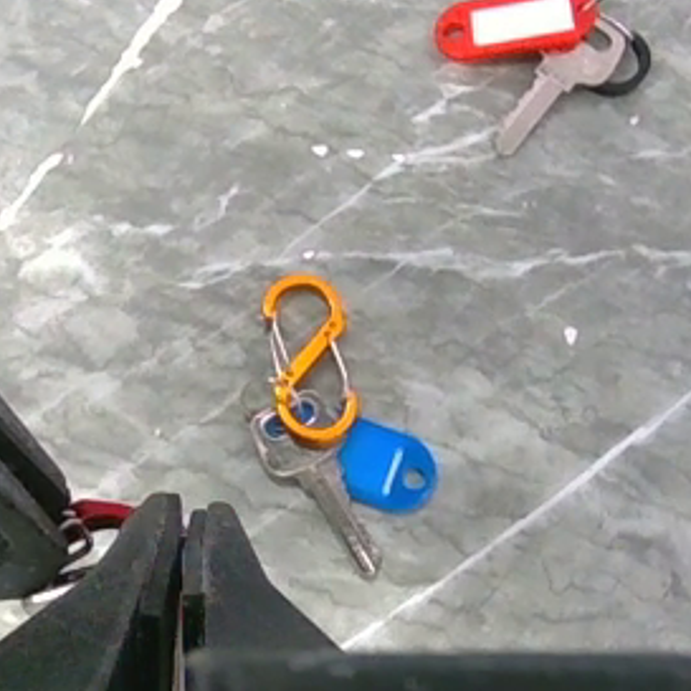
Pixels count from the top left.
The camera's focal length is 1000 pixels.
Input: From the camera's perspective, is 'to the right of the red key tag at (545, 16)' a wrong description of where the orange carabiner at (292, 370) is?
[A] yes
[B] no
Output: [A]
Input: If the image were flipped left-to-right, on which side of the metal key at (591, 64) would the orange carabiner at (292, 370) be, left or right?
[A] left
[B] right
Output: [B]
Input: If the image were flipped horizontally, which would be further left, the metal key at (591, 64) or the blue key tag at (388, 469)?
[A] the metal key
[B] the blue key tag
Output: [A]
Input: Rotate the picture so its right edge becomes the top. Is the red key tag at (545, 16) now below or above the blue key tag at (388, 469)?
[A] above
[B] below
Output: [A]
